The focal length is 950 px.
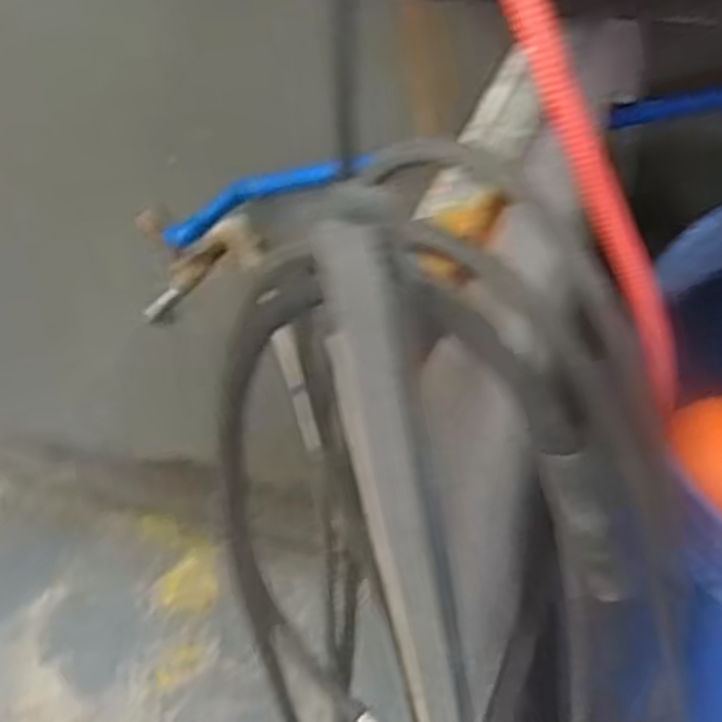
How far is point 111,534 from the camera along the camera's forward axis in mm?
1662

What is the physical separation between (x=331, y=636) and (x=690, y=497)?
0.41 meters

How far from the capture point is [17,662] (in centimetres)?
160.7

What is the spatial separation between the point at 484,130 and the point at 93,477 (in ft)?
4.43

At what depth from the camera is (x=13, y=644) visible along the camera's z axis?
1.63 metres

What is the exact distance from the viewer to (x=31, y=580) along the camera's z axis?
183.9 cm

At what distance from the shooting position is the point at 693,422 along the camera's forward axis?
60.4 cm

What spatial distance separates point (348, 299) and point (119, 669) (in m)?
1.33

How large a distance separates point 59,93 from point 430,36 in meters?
0.62

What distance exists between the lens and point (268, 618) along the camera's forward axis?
683mm

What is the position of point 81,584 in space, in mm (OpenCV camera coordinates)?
(-434, 366, 1642)

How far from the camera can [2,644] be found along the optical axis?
5.360ft

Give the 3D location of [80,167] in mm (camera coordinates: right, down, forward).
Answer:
(-382, -270, 1472)

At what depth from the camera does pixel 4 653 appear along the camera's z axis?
5.312ft

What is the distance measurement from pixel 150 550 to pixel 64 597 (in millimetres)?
155

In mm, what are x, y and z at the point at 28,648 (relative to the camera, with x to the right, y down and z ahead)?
(-507, 458, 1615)

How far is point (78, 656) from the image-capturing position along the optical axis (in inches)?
62.42
